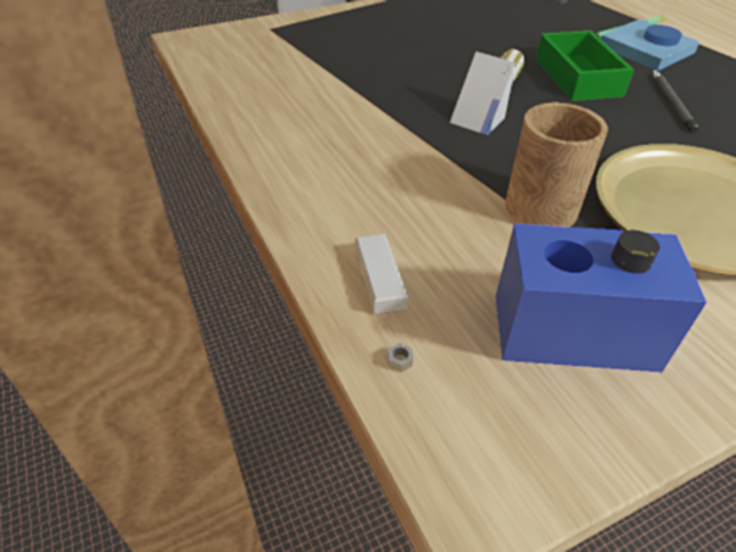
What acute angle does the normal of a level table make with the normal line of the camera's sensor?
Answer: 45°
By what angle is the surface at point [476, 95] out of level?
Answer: 55°
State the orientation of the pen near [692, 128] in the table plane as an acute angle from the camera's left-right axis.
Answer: 88°
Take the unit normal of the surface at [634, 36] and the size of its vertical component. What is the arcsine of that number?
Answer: 90°
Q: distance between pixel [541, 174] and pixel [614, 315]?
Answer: 14cm
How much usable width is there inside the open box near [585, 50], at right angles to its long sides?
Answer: 5cm
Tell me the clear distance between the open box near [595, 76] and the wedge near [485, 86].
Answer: 9cm
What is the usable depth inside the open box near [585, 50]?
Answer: 3cm
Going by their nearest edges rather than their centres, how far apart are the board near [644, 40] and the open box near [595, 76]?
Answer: 4cm
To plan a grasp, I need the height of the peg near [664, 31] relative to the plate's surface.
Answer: 1cm
